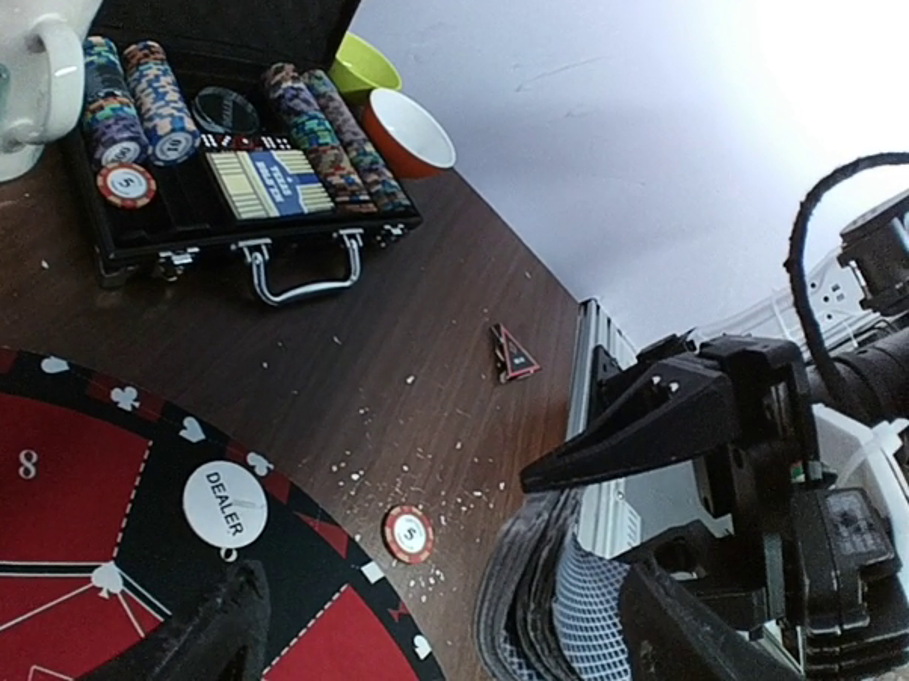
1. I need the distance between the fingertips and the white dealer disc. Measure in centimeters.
18.7
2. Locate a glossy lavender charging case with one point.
Not in the image.
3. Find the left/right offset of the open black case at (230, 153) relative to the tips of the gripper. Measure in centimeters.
left 16.2
